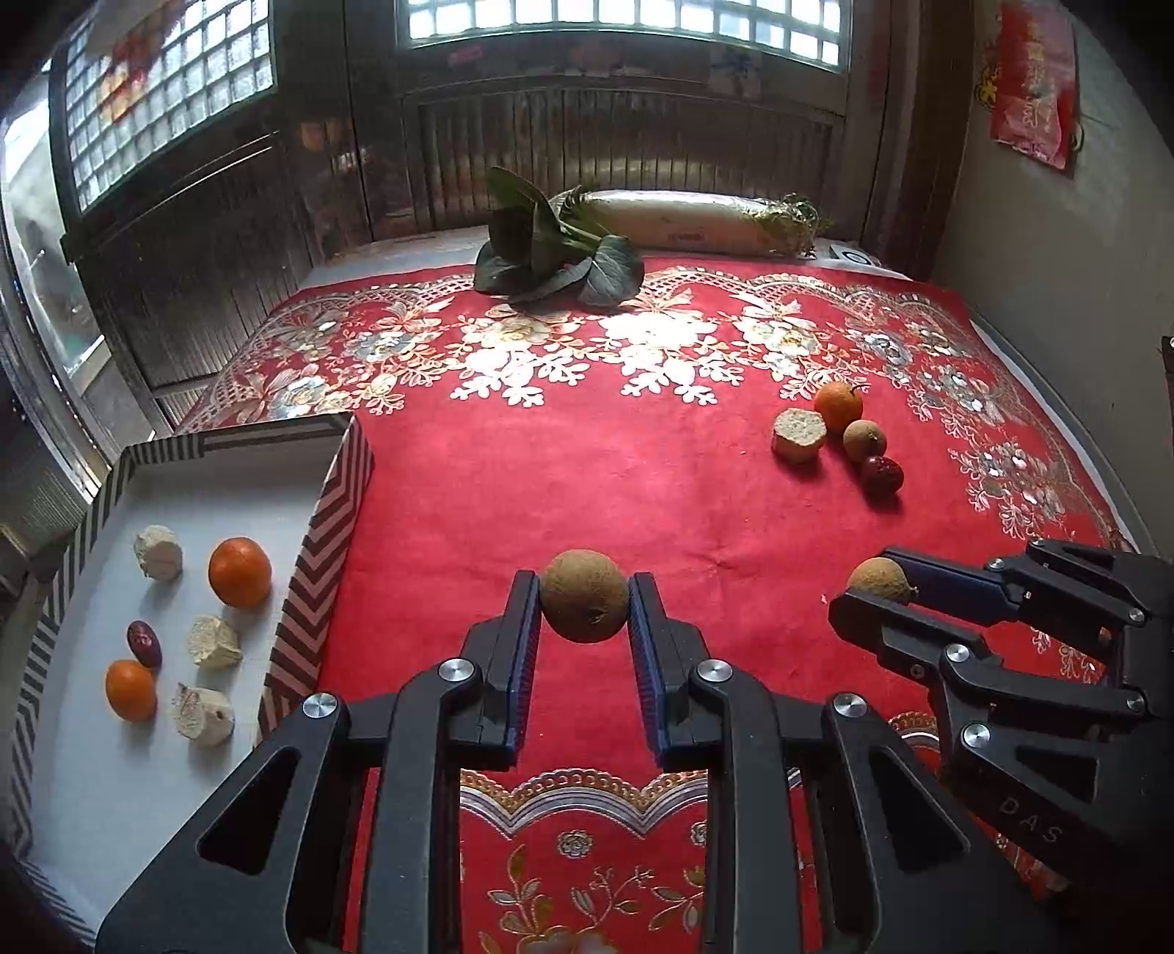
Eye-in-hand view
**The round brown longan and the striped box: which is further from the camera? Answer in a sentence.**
In terms of distance to the camera, between the round brown longan and the striped box the larger belongs to the striped box.

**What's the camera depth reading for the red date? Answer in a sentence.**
In camera coordinates, the red date has a depth of 0.21 metres.

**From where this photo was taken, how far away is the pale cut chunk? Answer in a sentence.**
In camera coordinates, the pale cut chunk has a depth of 0.23 metres.

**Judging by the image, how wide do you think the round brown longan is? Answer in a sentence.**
From the image, the width of the round brown longan is estimated at 0.02 metres.

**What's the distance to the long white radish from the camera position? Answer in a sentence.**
Seen from the camera, the long white radish lies at a depth of 0.41 metres.

